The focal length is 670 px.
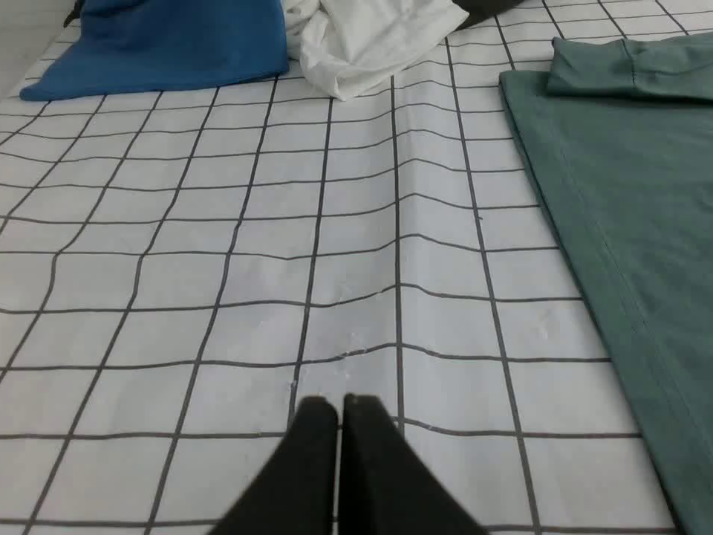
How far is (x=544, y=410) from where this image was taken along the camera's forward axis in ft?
0.90

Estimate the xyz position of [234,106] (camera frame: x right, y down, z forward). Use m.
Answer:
(-0.096, -0.126, 0.523)

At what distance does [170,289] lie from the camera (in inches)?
13.81

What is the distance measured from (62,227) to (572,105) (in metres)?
0.35

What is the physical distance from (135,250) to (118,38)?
336 mm

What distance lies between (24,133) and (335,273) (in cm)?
30.9

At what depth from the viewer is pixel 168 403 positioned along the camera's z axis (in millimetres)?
290

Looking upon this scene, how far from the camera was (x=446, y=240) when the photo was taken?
0.36 metres

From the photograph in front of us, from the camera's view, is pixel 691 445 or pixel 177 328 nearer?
pixel 691 445

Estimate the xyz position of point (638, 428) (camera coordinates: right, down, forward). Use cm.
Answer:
(10.9, 6.3, 26.6)

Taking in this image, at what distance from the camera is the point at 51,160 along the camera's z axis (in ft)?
1.54

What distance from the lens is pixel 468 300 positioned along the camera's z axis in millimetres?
327

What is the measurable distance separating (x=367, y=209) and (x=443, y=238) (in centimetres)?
5.6

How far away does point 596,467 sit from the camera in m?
0.25

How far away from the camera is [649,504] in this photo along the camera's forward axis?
0.792ft

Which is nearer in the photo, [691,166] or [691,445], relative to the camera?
[691,445]

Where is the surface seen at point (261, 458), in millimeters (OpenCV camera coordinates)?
(-38, 76, 265)

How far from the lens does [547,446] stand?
262 millimetres

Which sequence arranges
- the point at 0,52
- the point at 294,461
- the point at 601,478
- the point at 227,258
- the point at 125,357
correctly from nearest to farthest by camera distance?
the point at 294,461 → the point at 601,478 → the point at 125,357 → the point at 227,258 → the point at 0,52

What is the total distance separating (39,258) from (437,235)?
0.23 meters

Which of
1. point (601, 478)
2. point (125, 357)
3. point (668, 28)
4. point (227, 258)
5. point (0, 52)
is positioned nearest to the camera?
point (601, 478)

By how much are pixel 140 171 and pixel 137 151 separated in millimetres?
31

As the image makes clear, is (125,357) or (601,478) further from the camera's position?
(125,357)
